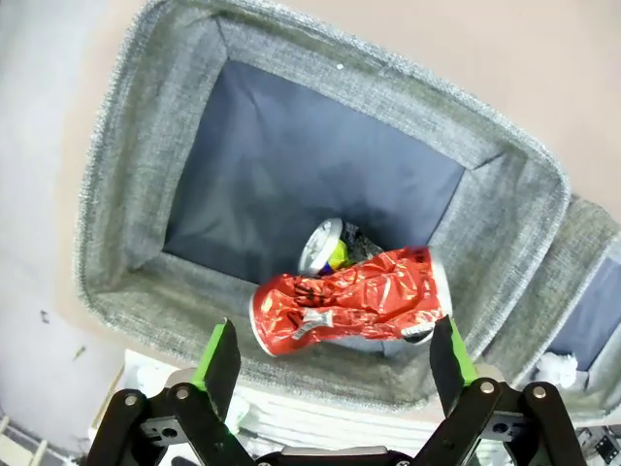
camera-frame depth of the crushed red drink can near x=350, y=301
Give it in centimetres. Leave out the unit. 22.7
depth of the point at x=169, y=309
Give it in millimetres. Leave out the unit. 253
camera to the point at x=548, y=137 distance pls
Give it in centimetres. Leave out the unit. 25.8
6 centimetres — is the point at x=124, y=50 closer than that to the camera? nope
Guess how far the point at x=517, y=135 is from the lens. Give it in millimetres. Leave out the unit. 172
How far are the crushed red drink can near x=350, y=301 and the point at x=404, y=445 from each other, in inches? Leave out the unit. 21.9
